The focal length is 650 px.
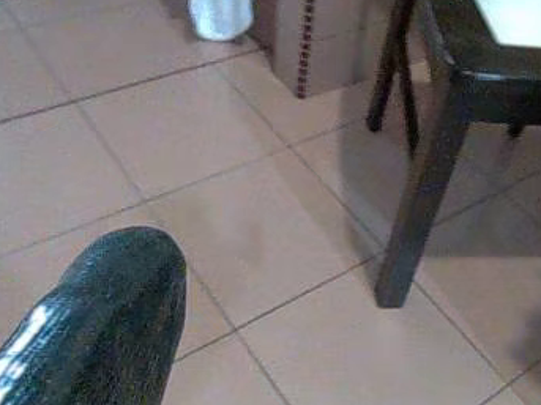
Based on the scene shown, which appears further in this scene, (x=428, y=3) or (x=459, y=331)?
(x=459, y=331)

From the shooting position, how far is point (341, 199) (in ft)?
3.449

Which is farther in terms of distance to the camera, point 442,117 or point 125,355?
point 442,117

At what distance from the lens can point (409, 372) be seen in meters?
0.855

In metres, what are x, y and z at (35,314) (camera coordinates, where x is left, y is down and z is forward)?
(0.026, 0.013, 0.075)

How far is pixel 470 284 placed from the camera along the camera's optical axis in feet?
3.128

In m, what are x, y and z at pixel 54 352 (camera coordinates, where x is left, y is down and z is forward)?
(0.022, 0.015, 0.069)

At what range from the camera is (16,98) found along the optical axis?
1150mm

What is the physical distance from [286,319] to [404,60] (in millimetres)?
446

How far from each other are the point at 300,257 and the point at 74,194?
0.356m

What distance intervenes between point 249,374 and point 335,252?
9.31 inches

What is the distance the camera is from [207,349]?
0.867 metres

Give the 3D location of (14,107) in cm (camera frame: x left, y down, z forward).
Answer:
(41.8, -15.6, 113.6)

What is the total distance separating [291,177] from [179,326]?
0.976 m

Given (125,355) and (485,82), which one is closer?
(125,355)

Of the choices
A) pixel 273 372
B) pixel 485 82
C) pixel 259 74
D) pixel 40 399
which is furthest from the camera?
pixel 259 74

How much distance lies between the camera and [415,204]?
0.777m

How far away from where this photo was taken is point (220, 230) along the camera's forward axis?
3.258ft

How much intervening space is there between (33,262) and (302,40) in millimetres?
564

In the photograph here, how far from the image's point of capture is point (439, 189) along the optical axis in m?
0.757

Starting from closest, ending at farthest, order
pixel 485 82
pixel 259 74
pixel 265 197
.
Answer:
pixel 485 82 < pixel 265 197 < pixel 259 74

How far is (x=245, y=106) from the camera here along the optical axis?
118.2 centimetres

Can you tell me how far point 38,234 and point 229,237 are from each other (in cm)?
27.0
